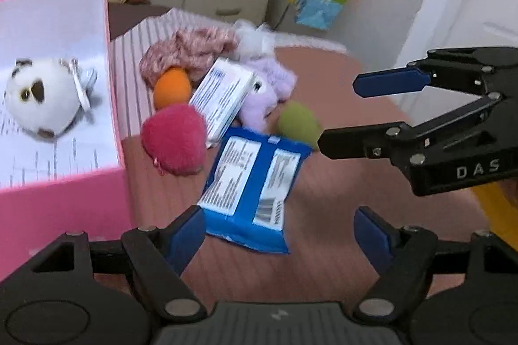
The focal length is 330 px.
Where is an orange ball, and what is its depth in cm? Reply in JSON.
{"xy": [171, 87], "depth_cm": 30.3}
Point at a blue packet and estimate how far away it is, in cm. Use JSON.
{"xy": [254, 189], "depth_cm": 25.0}
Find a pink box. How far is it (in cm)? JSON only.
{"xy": [29, 210], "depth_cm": 11.8}
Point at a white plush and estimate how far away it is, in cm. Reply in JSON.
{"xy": [41, 99], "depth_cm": 21.4}
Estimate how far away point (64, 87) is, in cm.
23.3
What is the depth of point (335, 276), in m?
0.23
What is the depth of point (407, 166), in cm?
13.3
